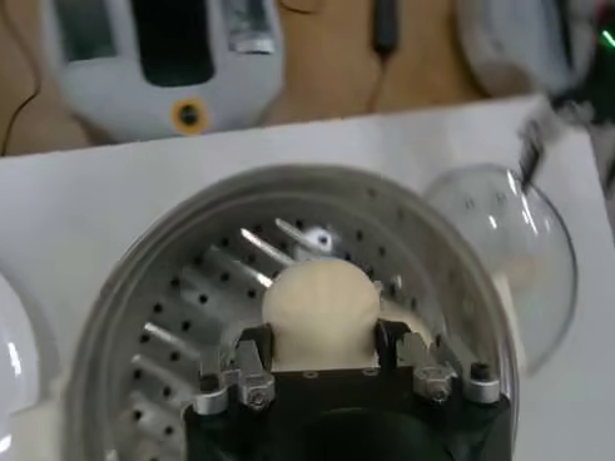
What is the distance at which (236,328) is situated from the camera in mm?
308

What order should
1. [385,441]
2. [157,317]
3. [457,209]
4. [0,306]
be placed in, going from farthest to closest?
[457,209]
[0,306]
[157,317]
[385,441]

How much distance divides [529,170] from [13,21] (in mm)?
1356

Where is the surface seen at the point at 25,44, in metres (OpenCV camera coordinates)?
(-0.779, -0.513, 1.139)

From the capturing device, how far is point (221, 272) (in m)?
0.309

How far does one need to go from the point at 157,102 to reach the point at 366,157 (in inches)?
25.34

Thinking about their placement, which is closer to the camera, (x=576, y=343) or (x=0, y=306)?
(x=0, y=306)

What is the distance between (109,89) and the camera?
94.3 centimetres

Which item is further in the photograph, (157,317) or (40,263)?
(40,263)

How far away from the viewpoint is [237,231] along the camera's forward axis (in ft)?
1.035

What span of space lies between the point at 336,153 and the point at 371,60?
1.035m

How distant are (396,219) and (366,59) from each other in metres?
1.210

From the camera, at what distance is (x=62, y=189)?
0.412m

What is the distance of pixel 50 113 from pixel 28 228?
0.910 meters

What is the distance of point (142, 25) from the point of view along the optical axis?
2.889 feet

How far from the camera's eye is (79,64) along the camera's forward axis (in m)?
0.939

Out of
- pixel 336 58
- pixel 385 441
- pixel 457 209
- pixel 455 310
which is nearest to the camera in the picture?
pixel 385 441

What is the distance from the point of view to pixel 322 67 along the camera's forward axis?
52.99 inches

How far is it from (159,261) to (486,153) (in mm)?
467

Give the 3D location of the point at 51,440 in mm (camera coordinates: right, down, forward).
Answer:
(-144, 118, 230)

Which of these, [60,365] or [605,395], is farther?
[605,395]

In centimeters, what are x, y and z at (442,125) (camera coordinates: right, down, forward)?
(18.0, -13.9, 55.4)

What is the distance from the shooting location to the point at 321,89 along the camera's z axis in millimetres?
1335
